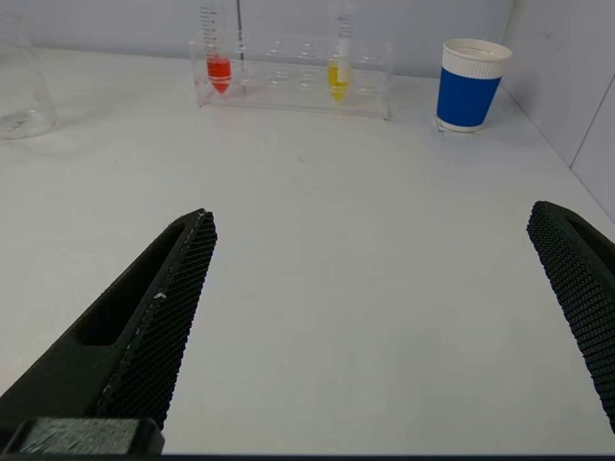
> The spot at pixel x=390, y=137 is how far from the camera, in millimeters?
about 477 millimeters
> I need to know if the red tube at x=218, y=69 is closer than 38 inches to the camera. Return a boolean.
true
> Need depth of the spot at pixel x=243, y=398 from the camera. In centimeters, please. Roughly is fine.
about 23 centimeters
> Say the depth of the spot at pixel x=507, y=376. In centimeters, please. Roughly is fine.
about 24 centimeters
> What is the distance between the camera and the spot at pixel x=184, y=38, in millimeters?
about 662 millimeters
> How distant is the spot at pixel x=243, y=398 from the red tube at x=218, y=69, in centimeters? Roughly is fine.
about 41 centimeters
